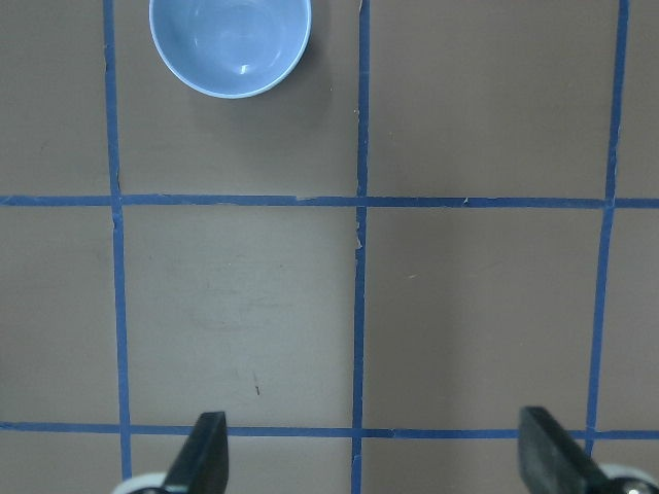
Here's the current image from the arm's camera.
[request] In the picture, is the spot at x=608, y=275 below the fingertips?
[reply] no
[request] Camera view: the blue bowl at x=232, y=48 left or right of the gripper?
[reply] left
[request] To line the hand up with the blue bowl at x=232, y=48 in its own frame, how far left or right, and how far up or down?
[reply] left by 10.9 centimetres / up by 21.1 centimetres
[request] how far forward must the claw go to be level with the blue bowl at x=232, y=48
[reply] 31.3 centimetres
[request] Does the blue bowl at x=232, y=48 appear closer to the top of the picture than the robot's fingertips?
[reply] yes
